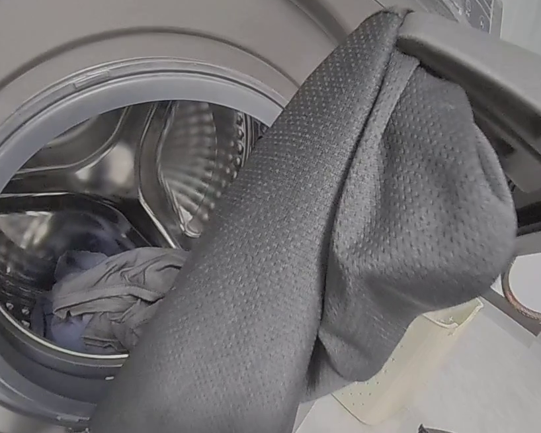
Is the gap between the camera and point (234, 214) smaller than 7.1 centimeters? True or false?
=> False
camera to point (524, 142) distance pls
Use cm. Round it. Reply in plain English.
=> It's 10 centimeters away.
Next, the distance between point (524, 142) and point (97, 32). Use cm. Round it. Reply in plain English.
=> I get 20 centimeters.
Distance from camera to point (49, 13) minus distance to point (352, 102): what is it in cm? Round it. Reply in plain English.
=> That's about 5 centimeters.
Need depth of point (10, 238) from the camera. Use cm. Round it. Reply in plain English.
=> Roughly 43 centimeters from the viewpoint.
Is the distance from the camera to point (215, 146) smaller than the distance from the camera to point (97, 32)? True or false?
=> False
